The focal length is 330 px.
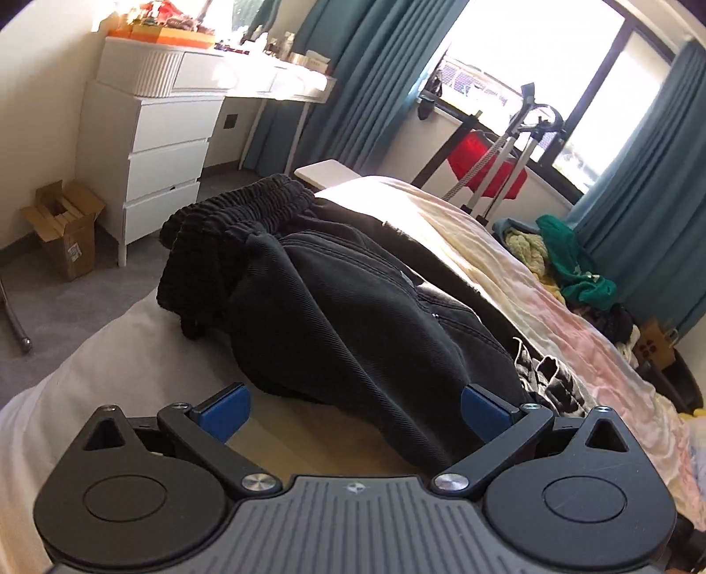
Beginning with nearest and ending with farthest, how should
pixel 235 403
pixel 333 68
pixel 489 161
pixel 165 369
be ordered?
pixel 235 403 → pixel 165 369 → pixel 489 161 → pixel 333 68

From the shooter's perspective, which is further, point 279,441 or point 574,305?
point 574,305

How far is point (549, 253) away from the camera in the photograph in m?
1.472

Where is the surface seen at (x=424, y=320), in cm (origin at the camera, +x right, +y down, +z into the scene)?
(5.9, 1.0, 28.8)

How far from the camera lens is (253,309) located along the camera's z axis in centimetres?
19.6

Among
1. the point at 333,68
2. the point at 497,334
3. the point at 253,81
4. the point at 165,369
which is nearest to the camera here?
the point at 165,369

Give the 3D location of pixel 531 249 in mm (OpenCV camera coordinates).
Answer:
(866, -297, 1468)

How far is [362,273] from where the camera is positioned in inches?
10.76

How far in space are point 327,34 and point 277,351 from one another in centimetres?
203.0

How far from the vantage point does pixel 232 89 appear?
3.028 feet

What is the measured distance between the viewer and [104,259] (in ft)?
3.183

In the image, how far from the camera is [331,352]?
0.669 feet

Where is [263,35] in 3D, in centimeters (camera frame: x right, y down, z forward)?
(-44.5, -129.7, 111.9)

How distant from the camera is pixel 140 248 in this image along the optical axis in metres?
1.096

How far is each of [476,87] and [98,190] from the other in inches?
79.87

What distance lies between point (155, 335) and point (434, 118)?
1874mm

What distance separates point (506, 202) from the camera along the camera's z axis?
1.702 meters

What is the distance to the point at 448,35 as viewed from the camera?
4.207ft

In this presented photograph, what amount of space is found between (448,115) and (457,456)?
1862 millimetres

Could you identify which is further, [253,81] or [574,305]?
[574,305]

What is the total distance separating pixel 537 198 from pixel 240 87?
5.382ft

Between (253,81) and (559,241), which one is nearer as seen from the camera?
(253,81)

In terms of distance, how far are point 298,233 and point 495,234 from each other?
5.157ft
